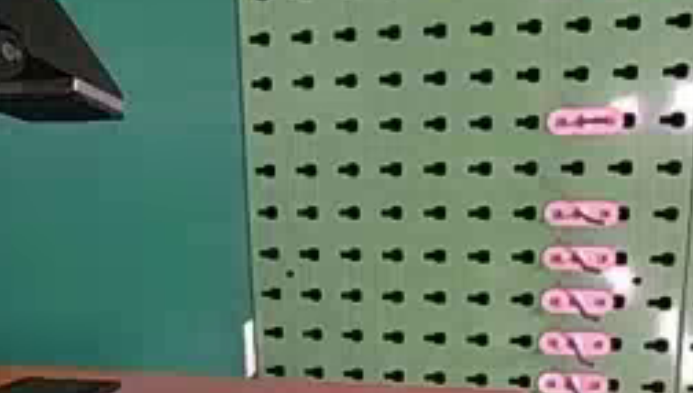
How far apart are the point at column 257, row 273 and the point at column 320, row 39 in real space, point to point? about 28.0 centimeters
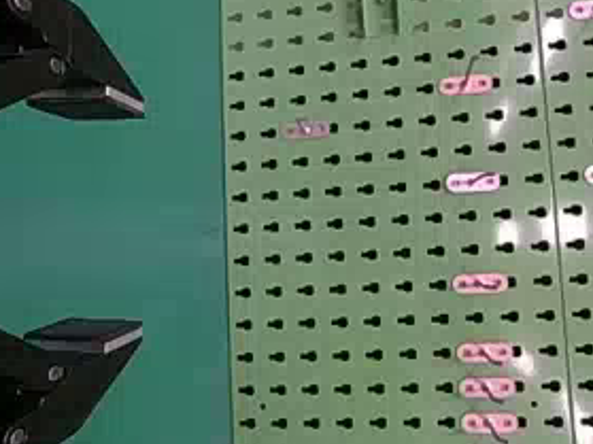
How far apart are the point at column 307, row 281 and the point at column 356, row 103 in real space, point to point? about 28.4 centimeters
